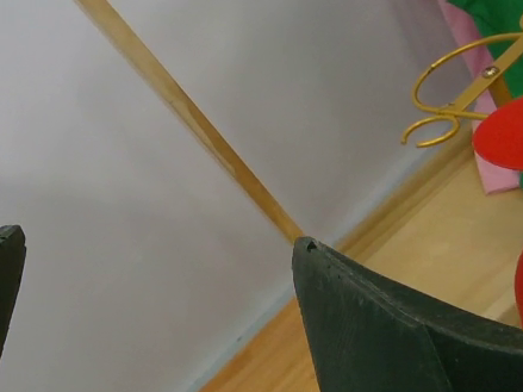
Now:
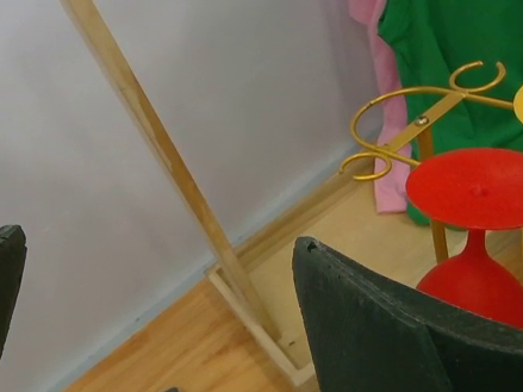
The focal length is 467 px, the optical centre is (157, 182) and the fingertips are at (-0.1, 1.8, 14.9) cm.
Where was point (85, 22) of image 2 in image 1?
[124, 45]
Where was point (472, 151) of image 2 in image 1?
out of view
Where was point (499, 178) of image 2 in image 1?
out of view
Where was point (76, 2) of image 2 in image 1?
[113, 29]
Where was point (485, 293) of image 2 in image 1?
out of view
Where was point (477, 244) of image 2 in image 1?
out of view
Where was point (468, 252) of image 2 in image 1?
out of view
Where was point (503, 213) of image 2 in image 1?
out of view
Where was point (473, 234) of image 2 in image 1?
out of view
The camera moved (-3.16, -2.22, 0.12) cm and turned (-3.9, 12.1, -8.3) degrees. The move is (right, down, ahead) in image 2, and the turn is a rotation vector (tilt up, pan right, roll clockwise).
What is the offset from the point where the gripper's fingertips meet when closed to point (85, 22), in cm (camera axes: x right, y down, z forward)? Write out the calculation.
Match in image 1: (124, 45)
Lens distortion: small
Without the rotation = (124, 45) rotated by (3.9, -12.1, 8.3) degrees = (44, -7)
Shift in x = 44 - 85 = -41 px
Pixels from centre = 44 - 157 = -113 px
Depth = (focal length * move right - pixels from centre * move ahead) / shift = (467 * (-3.16) - (-113) * 0.12) / (-41) = (-1475.72 - (-13.56)) / (-41) = -1462.16 / (-41) = 35.7 cm
Right of the camera = (x - centre x) * depth / focal length = (85 - 157) * 35.7 / 467 = -5.5 cm
Down from the camera = (y - centre y) * depth / focal length = (22 - 182) * 35.7 / 467 = -12.2 cm
From the fingertips = (right, down, depth) - fingertips = (-5.5, -12.2, 35.7) - (-0.1, 1.8, 14.9) = (-5.4, -14.0, 20.8) cm
Between the fingers? no
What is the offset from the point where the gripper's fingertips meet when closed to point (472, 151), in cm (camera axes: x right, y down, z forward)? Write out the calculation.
Match in image 1: out of view, so can't triangulate
Estimated depth ~ 28.2 cm
Right of the camera ~ 19.3 cm
Down from the camera ~ -1.9 cm
From the fingertips = (right, down, depth) - fingertips = (19.3, -1.9, 28.2) - (-0.1, 1.8, 14.9) = (19.4, -3.7, 13.3) cm
Between the fingers? no
